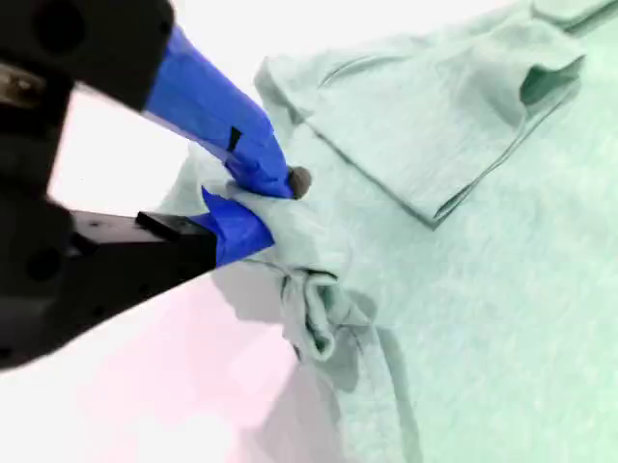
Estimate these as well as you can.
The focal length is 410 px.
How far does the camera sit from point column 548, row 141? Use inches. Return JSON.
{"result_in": 6.2}
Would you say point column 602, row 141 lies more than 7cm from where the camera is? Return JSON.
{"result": true}
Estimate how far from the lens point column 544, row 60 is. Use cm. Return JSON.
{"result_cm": 15.5}
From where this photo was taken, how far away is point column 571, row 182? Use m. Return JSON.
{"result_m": 0.149}
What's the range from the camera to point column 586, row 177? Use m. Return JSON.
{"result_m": 0.147}
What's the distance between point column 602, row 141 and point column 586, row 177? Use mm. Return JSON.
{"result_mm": 16}
